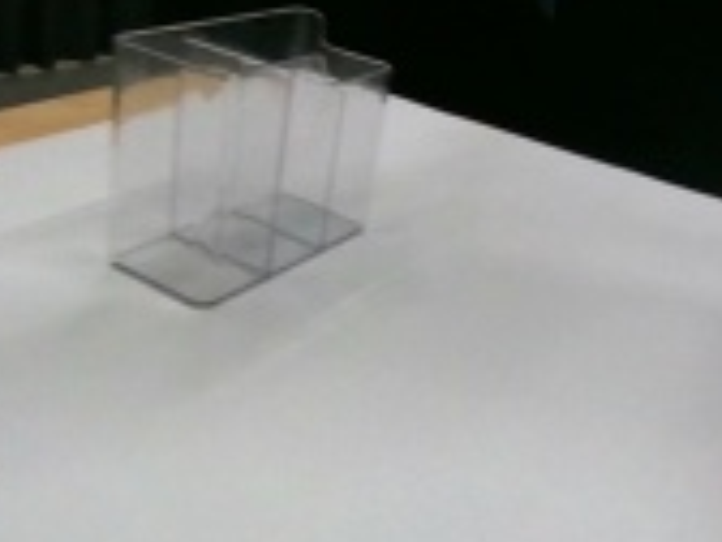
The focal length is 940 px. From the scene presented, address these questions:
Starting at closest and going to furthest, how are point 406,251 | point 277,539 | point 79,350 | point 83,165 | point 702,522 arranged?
point 277,539 → point 702,522 → point 79,350 → point 406,251 → point 83,165

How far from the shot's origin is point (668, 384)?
1.274ft

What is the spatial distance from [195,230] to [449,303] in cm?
11.9

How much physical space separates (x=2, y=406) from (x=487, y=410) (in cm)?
17.4

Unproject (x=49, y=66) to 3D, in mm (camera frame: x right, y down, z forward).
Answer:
(-877, -574, 2583)

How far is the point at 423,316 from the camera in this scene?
0.412 m

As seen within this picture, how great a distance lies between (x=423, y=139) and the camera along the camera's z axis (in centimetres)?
62.6

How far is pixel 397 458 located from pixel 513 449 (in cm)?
4.4

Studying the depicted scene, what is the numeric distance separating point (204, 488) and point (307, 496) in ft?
0.106

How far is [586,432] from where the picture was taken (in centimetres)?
35.0

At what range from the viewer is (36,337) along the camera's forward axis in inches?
13.89

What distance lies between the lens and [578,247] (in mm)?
505

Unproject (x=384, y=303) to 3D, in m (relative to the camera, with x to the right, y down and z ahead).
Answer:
(0.010, 0.014, 0.416)

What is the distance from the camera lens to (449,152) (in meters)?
0.609

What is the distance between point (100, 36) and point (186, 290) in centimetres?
248.6

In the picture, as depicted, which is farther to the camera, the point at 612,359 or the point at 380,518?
the point at 612,359

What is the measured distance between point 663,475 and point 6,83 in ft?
8.067

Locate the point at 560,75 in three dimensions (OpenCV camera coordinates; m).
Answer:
(0.201, -0.198, 0.947)

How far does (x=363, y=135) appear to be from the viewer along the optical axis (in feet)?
1.461

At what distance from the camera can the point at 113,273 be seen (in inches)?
16.05

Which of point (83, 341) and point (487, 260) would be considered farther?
point (487, 260)

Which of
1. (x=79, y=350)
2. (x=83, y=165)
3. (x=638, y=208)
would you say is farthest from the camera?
(x=638, y=208)
